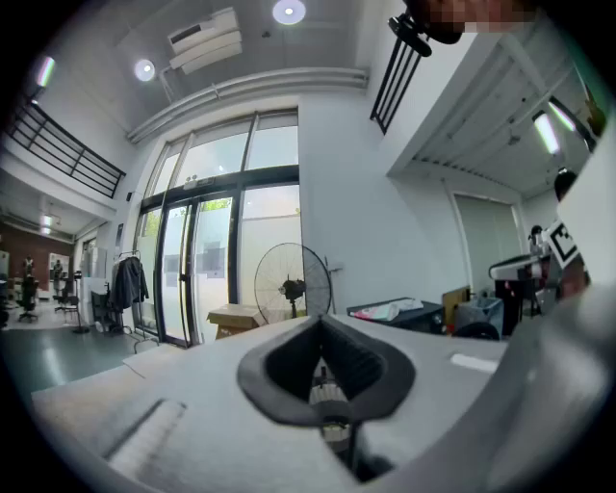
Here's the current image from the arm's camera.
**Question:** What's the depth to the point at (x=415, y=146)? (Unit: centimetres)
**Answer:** 117.7

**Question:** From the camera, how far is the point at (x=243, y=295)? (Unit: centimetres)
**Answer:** 172.6

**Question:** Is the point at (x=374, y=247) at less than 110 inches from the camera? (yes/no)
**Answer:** Yes.

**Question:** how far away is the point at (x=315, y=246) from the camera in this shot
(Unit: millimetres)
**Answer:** 1533

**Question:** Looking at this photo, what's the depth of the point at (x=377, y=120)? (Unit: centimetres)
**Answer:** 177.8

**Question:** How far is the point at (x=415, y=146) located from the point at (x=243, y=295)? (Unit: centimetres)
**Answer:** 266.9

